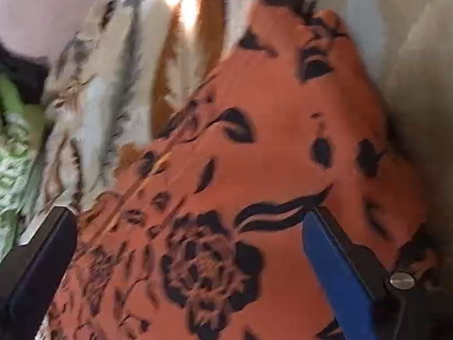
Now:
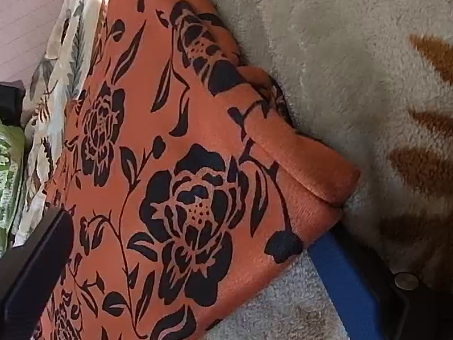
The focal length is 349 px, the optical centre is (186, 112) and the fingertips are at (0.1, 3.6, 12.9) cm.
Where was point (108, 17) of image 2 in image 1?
[217, 92]
